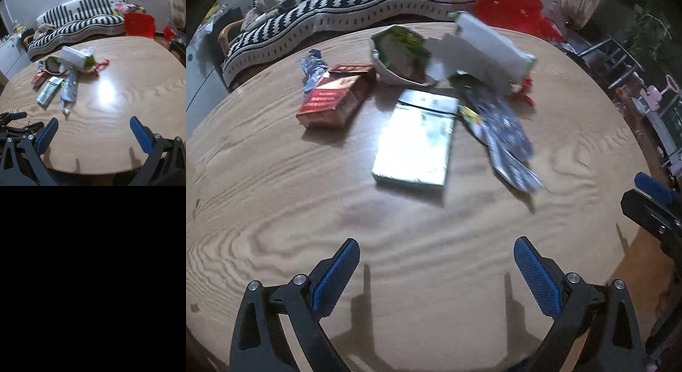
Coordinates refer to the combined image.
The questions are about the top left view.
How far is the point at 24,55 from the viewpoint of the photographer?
1257mm

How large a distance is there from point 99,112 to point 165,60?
0.31m

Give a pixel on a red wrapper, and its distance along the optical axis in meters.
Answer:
(102, 64), 0.258 meters

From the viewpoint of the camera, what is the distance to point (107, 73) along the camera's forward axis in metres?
0.25

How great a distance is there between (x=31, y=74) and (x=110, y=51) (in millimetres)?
412

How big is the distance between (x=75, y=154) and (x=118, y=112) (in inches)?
4.91

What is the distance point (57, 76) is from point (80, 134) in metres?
0.23

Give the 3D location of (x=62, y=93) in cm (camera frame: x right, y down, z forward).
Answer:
(-7.8, 0.3, 21.9)

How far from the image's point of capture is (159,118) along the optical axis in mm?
141

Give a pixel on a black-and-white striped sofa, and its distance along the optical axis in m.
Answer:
[79, 28], 0.758 m

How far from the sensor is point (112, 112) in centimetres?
18.0

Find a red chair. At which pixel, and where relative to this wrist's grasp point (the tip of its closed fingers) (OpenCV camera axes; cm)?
(139, 27), offset (46.1, -69.5, 46.8)

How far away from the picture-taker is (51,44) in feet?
2.83

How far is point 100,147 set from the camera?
143 mm

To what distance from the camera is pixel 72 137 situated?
0.545ft

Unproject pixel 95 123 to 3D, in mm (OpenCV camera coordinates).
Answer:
(4, 62, 175)

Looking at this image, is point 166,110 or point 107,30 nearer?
point 166,110

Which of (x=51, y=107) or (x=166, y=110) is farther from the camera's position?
(x=51, y=107)

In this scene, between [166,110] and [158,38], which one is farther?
[158,38]

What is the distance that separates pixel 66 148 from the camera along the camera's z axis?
15.4 cm
